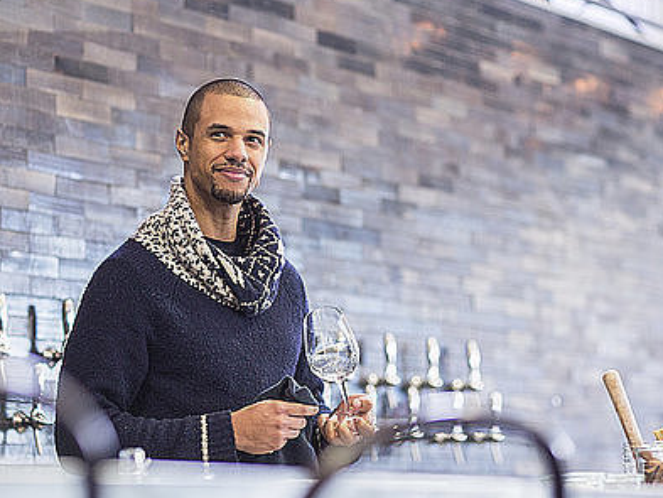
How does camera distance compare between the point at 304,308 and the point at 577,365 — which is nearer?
the point at 304,308

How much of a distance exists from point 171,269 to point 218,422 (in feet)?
1.27

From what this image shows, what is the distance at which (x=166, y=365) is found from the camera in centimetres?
279

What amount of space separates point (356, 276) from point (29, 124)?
60.5 inches

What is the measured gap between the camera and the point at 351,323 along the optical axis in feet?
18.2

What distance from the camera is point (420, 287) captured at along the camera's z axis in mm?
5922

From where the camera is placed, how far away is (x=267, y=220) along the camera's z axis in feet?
10.1

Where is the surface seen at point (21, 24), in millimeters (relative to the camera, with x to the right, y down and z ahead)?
(-948, -686, 4627)

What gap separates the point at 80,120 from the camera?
187 inches

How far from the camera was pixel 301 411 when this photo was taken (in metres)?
2.47

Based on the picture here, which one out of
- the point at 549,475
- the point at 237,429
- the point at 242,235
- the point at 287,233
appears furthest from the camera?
the point at 287,233

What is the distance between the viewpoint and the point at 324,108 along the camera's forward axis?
5.68 m

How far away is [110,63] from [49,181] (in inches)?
19.9

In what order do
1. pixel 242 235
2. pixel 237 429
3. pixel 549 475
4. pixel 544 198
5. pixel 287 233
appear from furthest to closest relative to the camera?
pixel 544 198 > pixel 287 233 > pixel 242 235 > pixel 237 429 > pixel 549 475

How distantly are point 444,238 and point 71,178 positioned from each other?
189 centimetres

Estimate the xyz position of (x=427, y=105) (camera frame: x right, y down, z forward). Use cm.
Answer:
(39, -59, 616)

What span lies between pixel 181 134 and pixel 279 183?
2.35 m

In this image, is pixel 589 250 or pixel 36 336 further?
pixel 589 250

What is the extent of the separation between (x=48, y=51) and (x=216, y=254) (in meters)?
2.01

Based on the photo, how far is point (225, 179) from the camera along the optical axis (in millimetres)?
2942

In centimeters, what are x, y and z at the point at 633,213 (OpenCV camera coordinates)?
(144, -17, 712)

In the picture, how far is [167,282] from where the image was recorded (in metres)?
2.84

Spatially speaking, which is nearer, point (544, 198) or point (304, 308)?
point (304, 308)
